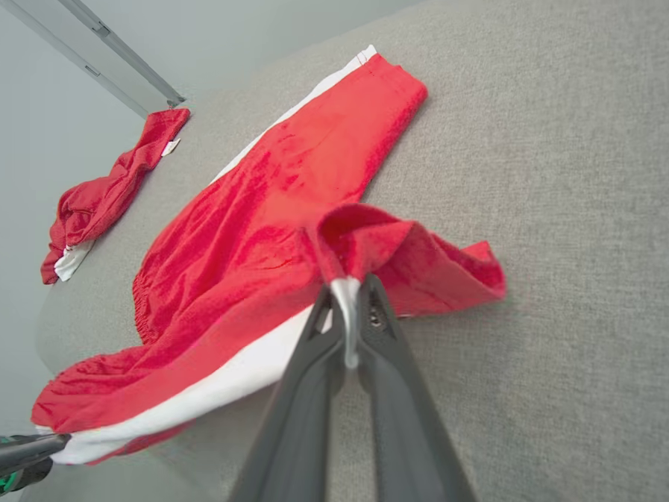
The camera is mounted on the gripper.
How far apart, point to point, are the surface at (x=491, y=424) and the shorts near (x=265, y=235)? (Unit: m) Approximately 0.193 m
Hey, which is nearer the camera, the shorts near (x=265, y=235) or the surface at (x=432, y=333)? The surface at (x=432, y=333)
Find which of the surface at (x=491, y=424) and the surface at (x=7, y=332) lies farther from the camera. The surface at (x=7, y=332)
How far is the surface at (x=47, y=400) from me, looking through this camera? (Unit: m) Approximately 0.255 m
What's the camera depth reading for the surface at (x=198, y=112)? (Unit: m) Approximately 0.542 m
